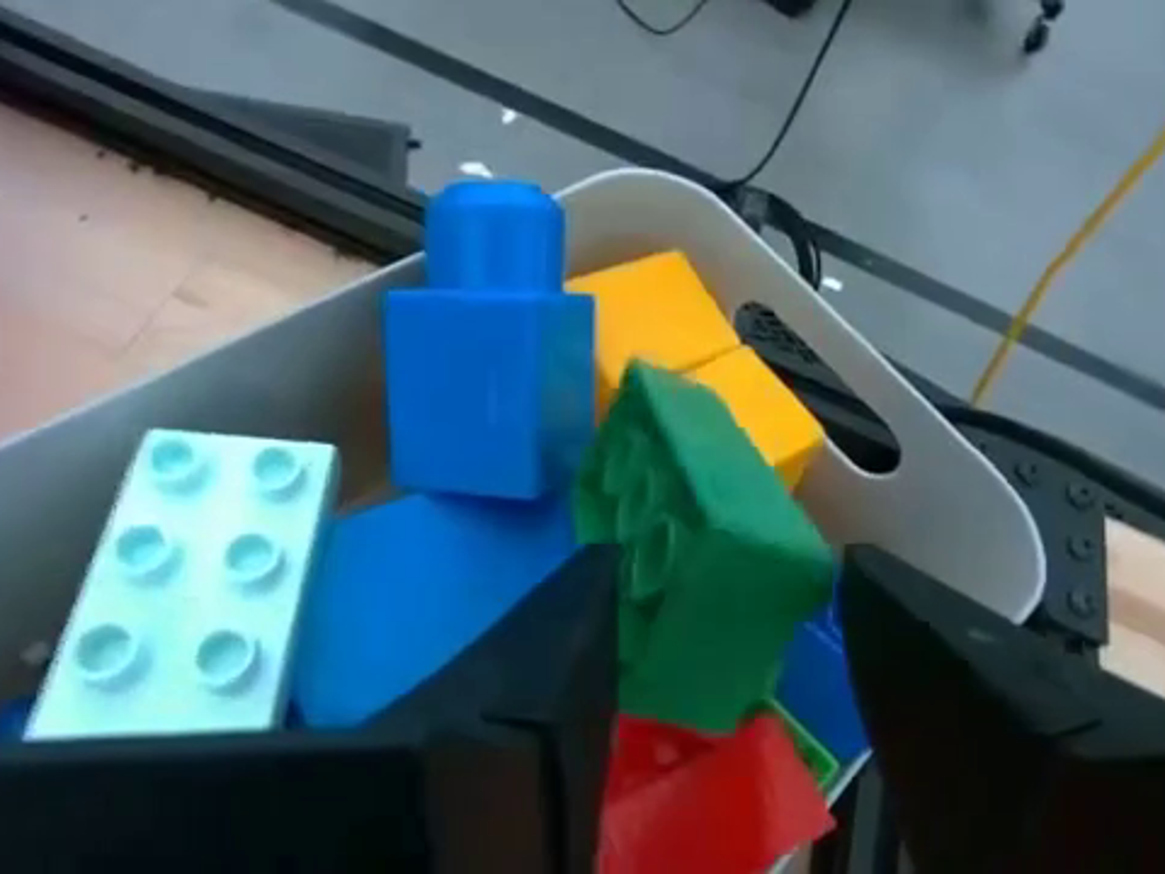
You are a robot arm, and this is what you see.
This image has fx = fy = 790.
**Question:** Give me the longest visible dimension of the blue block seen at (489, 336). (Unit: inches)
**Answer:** 2.3 inches

